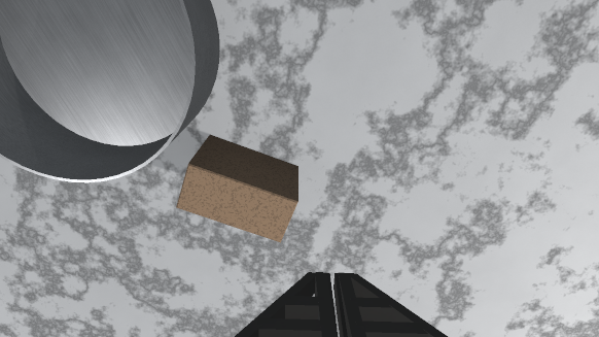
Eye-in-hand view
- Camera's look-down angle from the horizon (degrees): 68
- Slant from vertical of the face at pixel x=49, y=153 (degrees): 0
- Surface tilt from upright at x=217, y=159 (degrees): 0
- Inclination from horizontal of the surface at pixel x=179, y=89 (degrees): 0
